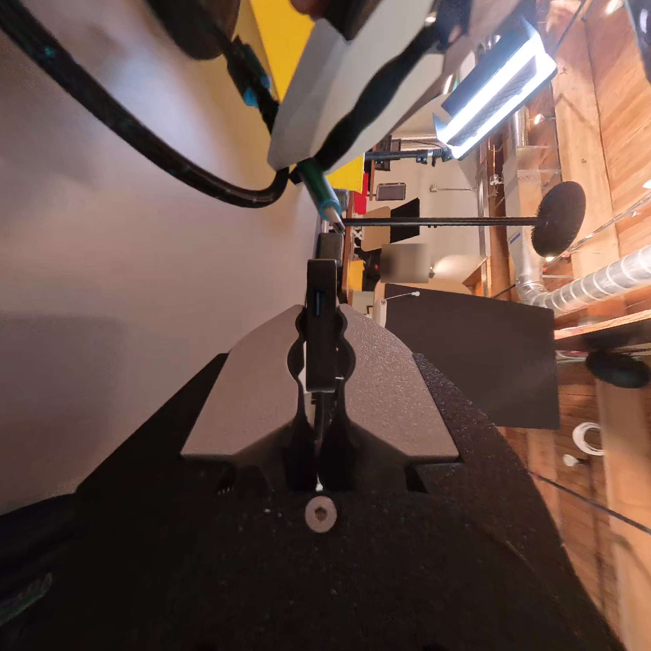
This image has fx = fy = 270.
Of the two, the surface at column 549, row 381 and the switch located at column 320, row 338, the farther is the surface at column 549, row 381.
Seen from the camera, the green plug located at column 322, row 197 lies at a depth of 12.7 cm.
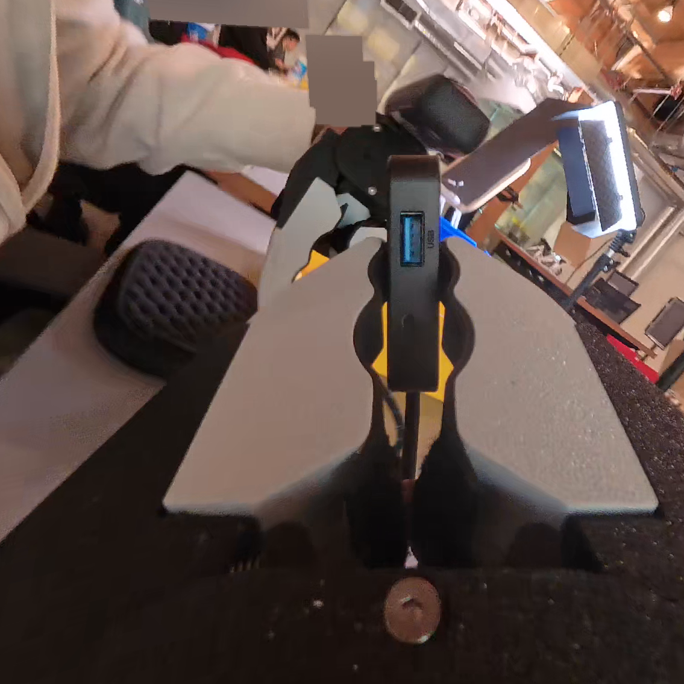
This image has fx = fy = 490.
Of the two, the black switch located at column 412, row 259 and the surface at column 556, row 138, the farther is the surface at column 556, row 138.
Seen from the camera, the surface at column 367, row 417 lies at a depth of 7.8 cm.
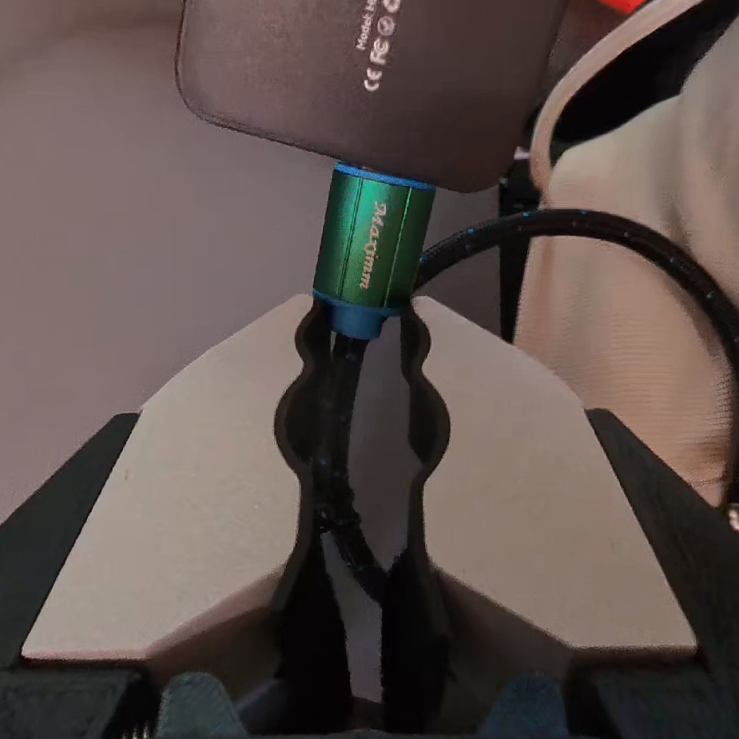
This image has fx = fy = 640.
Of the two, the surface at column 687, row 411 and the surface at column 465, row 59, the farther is the surface at column 687, row 411.
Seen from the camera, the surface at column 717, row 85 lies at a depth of 17.8 cm.
